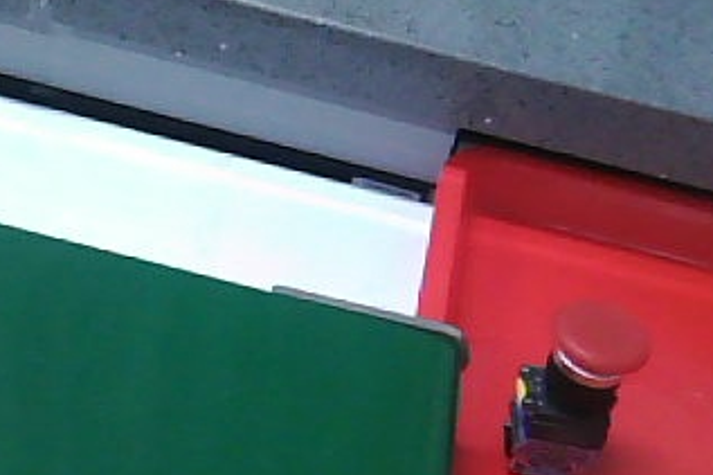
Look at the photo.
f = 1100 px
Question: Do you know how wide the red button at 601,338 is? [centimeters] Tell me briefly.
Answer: The red button at 601,338 is roughly 3.7 cm across.

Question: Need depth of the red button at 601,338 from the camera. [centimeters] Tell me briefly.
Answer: The estimated depth of the red button at 601,338 from the camera is 42.6 cm.

